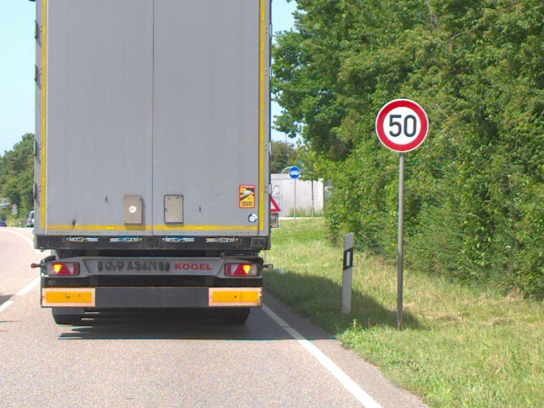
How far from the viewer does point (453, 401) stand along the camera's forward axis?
526 inches

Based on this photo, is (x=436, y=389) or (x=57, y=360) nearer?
(x=436, y=389)

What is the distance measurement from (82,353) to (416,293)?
9.70 meters

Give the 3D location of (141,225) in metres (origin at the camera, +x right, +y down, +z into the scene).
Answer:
(-1.36, 0.22, 18.87)

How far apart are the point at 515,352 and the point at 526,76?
9177 mm

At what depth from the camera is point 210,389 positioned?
1454cm

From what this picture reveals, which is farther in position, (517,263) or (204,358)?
(517,263)

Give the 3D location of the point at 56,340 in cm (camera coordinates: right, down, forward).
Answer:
(-228, 144, 1915)

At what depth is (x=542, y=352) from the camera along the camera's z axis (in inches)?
637

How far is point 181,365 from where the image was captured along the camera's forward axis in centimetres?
1658

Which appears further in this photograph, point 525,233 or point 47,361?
point 525,233

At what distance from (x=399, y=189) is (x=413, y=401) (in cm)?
2675

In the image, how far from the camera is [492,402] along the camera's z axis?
43.1ft

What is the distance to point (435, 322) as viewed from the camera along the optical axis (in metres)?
21.9

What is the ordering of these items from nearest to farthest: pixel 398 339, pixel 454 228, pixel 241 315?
1. pixel 398 339
2. pixel 241 315
3. pixel 454 228

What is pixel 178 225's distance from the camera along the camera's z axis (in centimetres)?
1889

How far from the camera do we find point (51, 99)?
60.7ft

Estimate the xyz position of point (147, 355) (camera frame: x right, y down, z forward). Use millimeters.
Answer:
(-1217, 1479, 17731)

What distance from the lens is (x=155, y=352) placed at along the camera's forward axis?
17.8 m

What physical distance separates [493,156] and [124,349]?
1016cm

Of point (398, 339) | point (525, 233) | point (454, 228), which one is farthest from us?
point (454, 228)

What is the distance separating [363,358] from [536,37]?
7733mm

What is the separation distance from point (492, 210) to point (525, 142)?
2446 millimetres
